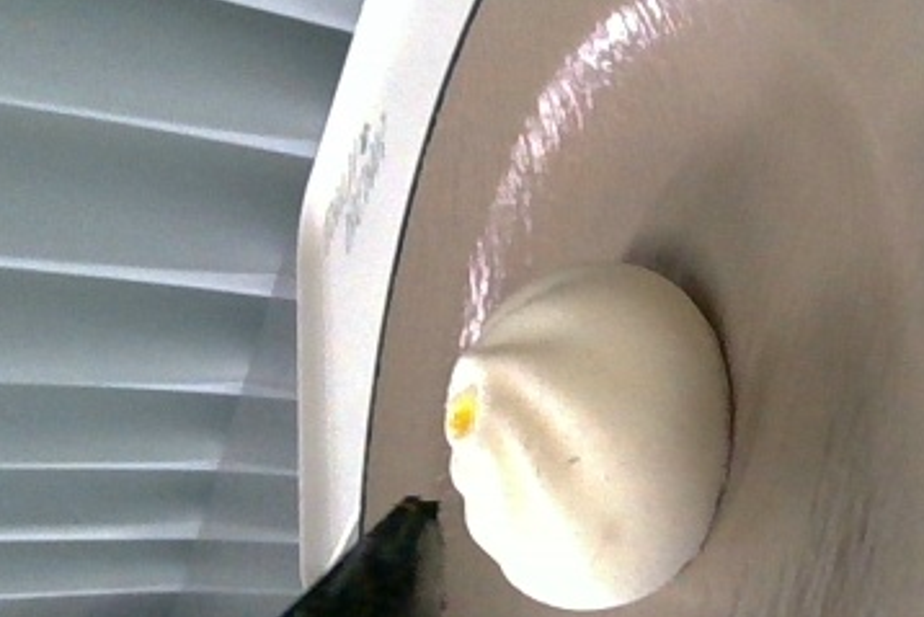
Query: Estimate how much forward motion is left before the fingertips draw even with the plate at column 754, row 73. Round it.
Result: ~3 in
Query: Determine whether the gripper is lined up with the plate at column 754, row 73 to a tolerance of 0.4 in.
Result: No
